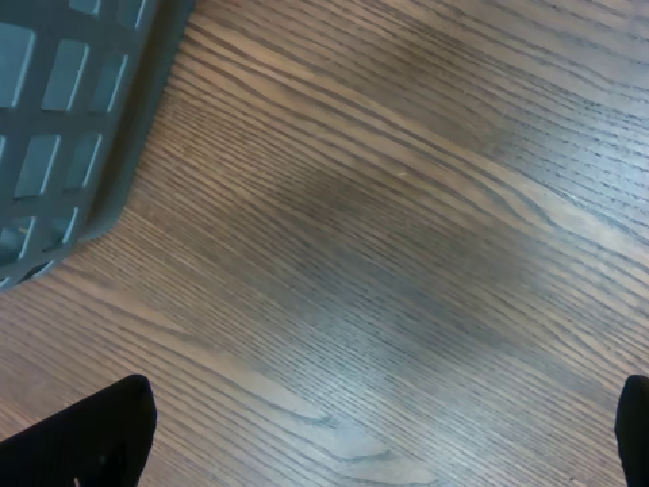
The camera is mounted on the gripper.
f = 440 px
The axial distance from the jaws to the grey plastic basket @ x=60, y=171 is 10.2 centimetres.
The lateral shift required before the jaws line up with the grey plastic basket is 13.0 centimetres to the left.
